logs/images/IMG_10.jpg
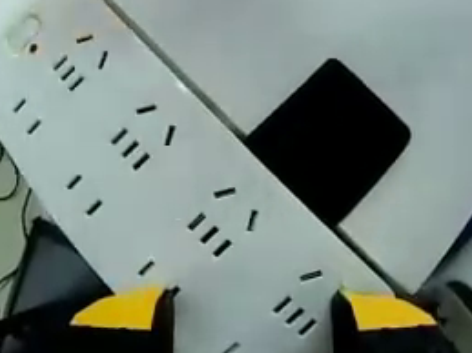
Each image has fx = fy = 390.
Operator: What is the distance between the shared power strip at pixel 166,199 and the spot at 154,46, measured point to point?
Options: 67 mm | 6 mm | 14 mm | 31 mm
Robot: 67 mm
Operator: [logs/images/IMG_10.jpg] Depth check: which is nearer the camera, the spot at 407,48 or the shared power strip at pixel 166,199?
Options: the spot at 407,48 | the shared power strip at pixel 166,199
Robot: the shared power strip at pixel 166,199
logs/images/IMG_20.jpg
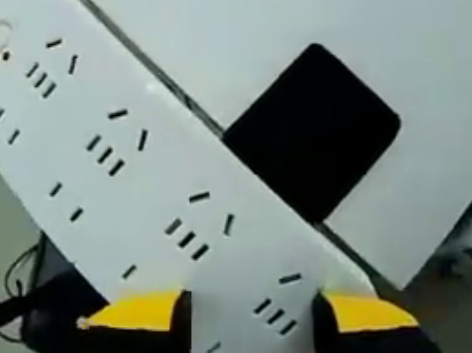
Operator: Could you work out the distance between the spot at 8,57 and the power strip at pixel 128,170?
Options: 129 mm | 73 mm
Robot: 73 mm
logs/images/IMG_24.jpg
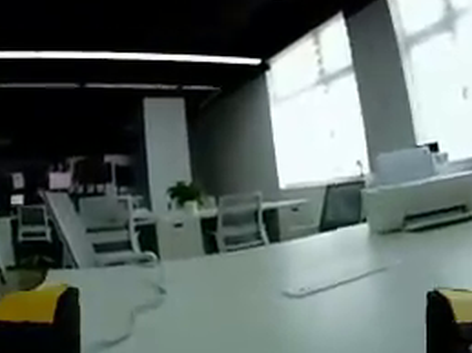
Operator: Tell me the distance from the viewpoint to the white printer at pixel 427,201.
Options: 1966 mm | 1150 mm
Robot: 1150 mm
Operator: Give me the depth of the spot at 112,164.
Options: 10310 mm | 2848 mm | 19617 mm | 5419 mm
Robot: 5419 mm
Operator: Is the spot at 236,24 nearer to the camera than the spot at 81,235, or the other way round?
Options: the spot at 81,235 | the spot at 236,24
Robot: the spot at 81,235
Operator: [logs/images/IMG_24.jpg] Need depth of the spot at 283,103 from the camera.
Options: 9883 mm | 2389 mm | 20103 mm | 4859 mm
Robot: 4859 mm
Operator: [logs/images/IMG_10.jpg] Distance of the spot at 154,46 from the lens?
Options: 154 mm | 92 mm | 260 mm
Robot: 154 mm
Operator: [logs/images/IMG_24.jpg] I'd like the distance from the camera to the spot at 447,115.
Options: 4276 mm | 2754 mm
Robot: 2754 mm
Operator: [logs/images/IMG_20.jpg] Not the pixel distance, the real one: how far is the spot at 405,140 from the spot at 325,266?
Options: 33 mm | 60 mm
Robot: 60 mm
